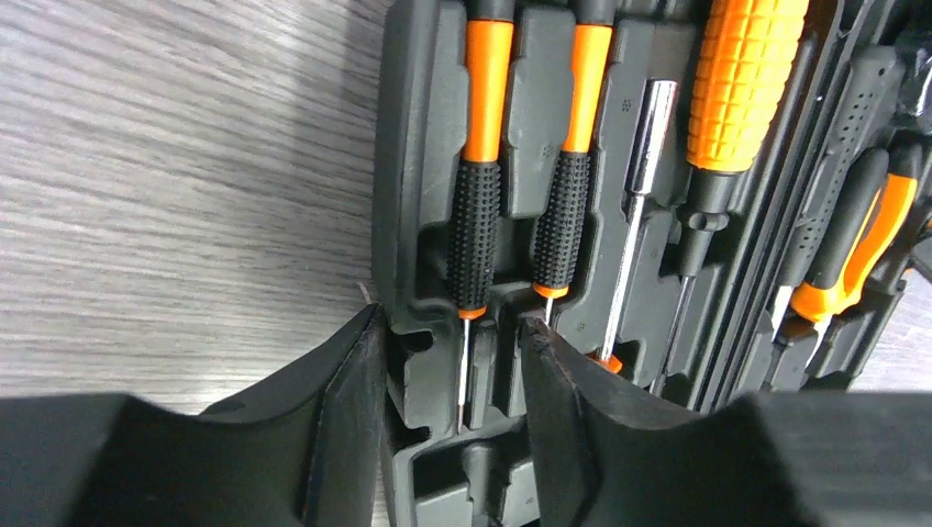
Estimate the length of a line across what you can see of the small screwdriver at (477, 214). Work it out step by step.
Actual size ~ 1.1 cm
Edges: (453, 213), (496, 216)
Size in pixels = sqrt((496 - 453)**2 + (216 - 213)**2) = 43 px
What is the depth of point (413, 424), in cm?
14.1
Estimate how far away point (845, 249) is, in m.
0.217
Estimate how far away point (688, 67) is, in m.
0.142
